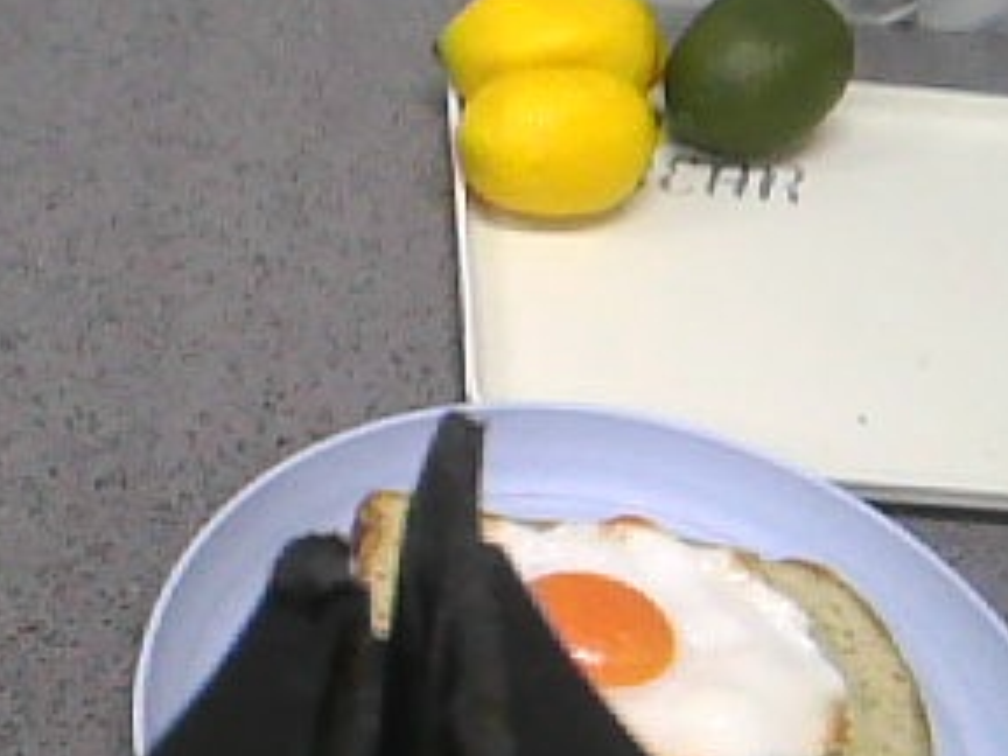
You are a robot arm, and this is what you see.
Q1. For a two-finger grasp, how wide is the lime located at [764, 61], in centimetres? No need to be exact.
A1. 8 centimetres or so.

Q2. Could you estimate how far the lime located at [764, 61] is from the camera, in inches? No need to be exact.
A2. Maybe 26 inches.

